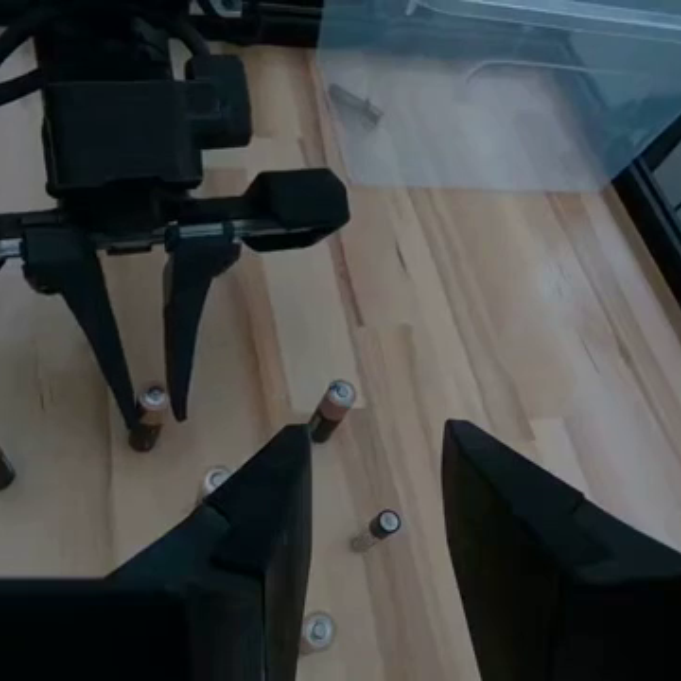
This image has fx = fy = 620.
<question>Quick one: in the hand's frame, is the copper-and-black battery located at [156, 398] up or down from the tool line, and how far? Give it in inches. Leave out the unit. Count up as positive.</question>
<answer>-2.4</answer>
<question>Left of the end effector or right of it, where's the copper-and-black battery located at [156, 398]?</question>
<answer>left</answer>
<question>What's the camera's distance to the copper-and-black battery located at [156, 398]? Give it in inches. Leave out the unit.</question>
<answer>10.6</answer>
